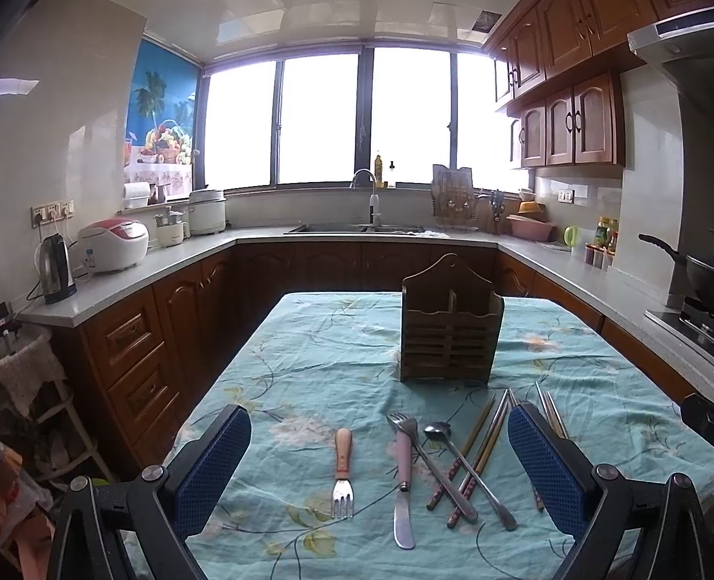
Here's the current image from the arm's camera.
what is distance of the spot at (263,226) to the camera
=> Approximately 2.067 m.
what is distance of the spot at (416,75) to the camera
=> Approximately 1.912 m.
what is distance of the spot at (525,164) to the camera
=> Approximately 1.617 m.
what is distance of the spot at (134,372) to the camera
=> Approximately 0.843 m.
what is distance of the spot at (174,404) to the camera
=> Approximately 1.049 m.
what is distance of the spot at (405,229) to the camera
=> Approximately 1.809 m.
